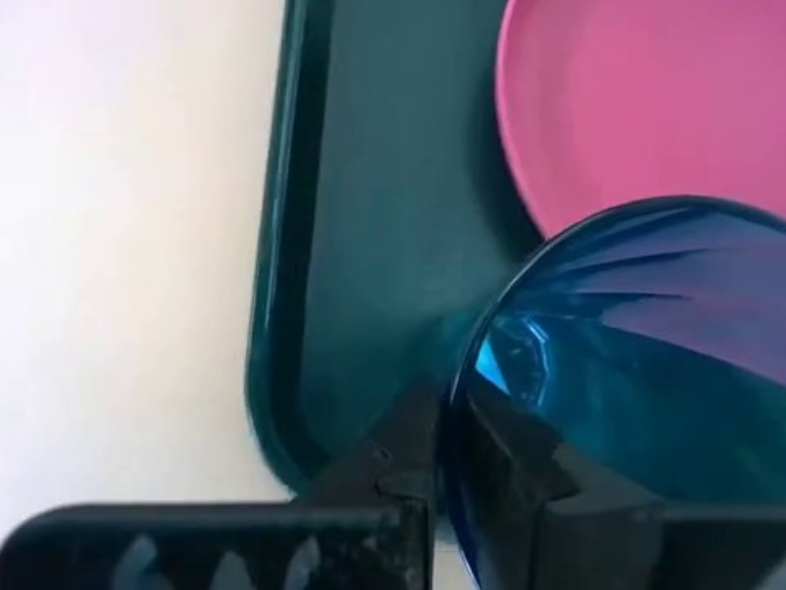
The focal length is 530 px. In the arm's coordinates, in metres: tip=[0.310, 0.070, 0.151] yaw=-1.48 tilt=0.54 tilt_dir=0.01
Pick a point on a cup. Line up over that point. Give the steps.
Cup: pixel (514, 476)
Going straight down, the gripper lands at: (404, 400)
Error right in the picture ≈ 0.003 m
Error up in the picture ≈ -0.011 m
Picture right, in the arm's axes = (cos(yaw), sin(yaw)) = (cos(-1.48), sin(-1.48)) = (0.091, -0.996)
Picture up, in the arm's axes = (-sin(yaw), cos(yaw)) = (0.996, 0.091)
Move = error right × picture right + error up × picture up = 0.003 × (0.091, -0.996) + (-0.011) × (0.996, 0.091) = (-0.011, -0.004) m
Goal = tip + move = (0.310, 0.070) + (-0.011, -0.004) = (0.299, 0.066) m
Length of the move = √((-0.011)² + (-0.004)²) = 0.012 m
Lined up to begin with (within 0.02 m)? 0.012 < 0.02, so yes
